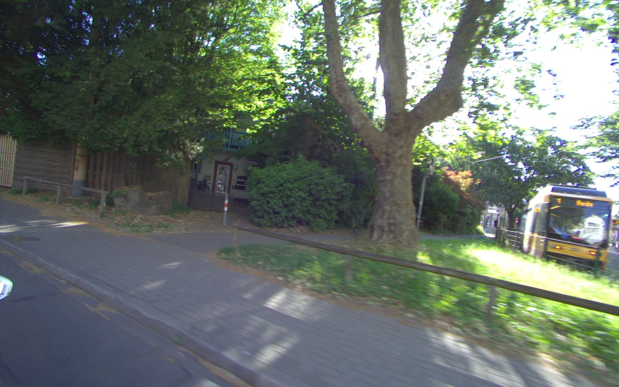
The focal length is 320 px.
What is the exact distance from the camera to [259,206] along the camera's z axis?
32.8ft

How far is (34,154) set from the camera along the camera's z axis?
1111 cm

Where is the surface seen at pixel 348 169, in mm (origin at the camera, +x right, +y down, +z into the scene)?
(1689, -1426, 14221)

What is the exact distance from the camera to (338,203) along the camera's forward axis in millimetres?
12376

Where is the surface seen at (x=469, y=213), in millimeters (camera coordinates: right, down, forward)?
(13577, 918, 27280)

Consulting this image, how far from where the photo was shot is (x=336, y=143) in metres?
18.1

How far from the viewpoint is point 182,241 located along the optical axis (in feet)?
22.3

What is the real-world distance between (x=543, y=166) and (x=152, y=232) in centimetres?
3905

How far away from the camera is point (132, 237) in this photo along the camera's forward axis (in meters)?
6.61

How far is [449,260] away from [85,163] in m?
11.7

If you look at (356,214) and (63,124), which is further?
(356,214)

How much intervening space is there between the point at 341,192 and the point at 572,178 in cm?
3452

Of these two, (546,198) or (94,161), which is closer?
(94,161)

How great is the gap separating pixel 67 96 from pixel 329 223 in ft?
28.4

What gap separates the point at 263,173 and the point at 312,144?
7099 mm

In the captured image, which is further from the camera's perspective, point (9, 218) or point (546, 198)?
point (546, 198)

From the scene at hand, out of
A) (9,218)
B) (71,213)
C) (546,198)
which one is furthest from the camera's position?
(546,198)

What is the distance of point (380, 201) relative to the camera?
9.90 meters

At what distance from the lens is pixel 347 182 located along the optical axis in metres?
14.0

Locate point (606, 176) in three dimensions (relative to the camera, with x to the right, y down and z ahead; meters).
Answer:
(20.29, -1.70, 21.85)

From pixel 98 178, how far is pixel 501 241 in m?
19.1

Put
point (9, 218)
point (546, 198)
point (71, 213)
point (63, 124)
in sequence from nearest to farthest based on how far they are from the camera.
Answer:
1. point (9, 218)
2. point (71, 213)
3. point (63, 124)
4. point (546, 198)

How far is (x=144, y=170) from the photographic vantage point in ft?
38.8
